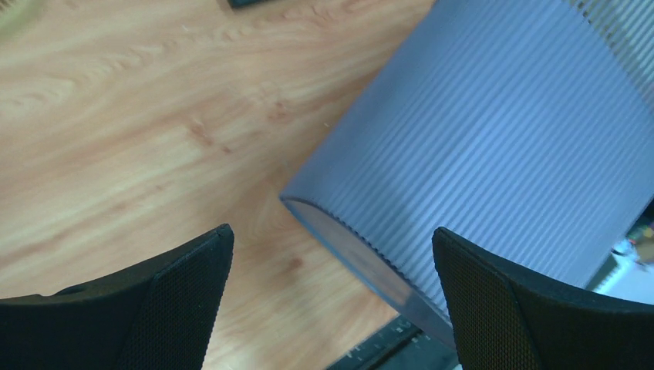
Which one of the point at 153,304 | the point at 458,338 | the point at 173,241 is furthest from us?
the point at 173,241

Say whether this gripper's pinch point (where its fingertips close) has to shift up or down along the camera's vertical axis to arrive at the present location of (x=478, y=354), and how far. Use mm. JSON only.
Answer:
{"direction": "down", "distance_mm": 32}

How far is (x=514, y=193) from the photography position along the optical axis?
0.20m

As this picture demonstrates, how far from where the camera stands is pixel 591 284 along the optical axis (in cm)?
48.4

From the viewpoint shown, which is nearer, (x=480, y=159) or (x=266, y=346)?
(x=480, y=159)

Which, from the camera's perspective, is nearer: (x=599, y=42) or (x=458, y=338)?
(x=458, y=338)

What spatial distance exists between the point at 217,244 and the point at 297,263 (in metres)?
0.24

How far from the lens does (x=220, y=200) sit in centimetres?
34.5

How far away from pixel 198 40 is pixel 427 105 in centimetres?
28.0

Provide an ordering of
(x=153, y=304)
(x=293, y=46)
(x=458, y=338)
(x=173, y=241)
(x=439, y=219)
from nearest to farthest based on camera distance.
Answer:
(x=153, y=304) < (x=458, y=338) < (x=439, y=219) < (x=173, y=241) < (x=293, y=46)

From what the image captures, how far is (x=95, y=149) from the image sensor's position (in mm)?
316

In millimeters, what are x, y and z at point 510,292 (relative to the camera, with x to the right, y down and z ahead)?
(44, 26, 82)

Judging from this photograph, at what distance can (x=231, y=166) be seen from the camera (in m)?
0.35

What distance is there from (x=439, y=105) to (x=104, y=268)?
1.055 ft

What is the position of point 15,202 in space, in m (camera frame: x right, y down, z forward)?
(-0.281, 0.012, 0.292)

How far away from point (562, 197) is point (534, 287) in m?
0.16

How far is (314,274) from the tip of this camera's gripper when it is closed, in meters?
0.23

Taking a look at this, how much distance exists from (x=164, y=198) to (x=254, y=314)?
148 millimetres

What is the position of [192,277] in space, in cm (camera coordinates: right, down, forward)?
(-4.5, 2.8, 10.5)

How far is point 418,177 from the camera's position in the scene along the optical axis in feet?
0.62

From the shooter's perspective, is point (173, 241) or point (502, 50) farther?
point (173, 241)

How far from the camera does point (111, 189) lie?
0.32 meters

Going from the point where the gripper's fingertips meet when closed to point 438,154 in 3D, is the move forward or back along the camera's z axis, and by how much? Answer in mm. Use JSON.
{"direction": "forward", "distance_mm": 41}

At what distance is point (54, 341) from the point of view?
0.06 metres

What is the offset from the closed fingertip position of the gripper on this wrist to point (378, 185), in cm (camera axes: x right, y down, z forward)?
(2.7, -2.0, 4.1)

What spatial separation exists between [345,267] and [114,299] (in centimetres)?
32.0

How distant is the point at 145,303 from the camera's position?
0.261 feet
